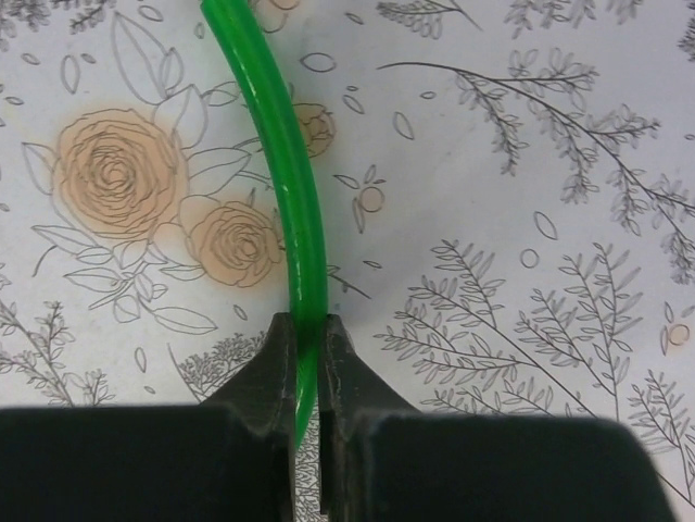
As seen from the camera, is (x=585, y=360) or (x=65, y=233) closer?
(x=65, y=233)

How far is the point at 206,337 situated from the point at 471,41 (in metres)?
0.121

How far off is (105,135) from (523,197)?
128mm

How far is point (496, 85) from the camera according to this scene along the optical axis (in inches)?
5.59

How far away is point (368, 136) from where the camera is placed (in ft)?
0.464

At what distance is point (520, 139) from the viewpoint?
0.147 m

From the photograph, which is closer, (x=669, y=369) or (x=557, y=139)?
(x=557, y=139)

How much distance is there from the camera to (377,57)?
136mm

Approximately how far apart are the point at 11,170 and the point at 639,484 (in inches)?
6.35

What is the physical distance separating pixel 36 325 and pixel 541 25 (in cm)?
18.0

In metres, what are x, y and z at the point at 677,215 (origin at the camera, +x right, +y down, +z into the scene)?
(0.106, -0.014, 0.158)

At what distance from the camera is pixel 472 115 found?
0.143 meters

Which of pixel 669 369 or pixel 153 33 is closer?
pixel 153 33

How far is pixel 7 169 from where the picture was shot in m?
0.132

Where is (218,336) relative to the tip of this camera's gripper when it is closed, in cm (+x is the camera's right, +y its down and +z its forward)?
(-3.0, 0.5, 0.3)

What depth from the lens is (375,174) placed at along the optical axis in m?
0.144

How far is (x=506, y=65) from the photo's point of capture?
5.55 inches

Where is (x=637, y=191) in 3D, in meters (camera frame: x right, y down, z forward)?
(0.091, -0.022, 0.155)

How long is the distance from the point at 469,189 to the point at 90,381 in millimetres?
138

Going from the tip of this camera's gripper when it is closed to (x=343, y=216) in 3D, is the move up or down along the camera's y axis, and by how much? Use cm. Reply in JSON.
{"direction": "up", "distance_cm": 3.4}

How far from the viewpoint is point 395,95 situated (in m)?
0.139

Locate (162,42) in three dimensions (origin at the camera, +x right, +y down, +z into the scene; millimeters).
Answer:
(-52, -61, 129)

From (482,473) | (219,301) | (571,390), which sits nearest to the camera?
(482,473)

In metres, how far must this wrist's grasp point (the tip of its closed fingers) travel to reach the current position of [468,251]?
0.056

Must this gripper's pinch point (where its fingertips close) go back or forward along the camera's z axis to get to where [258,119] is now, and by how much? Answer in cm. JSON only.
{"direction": "back", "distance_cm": 2.1}

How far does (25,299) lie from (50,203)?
3.3 cm

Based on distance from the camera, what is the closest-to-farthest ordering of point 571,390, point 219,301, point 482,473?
point 482,473 < point 219,301 < point 571,390
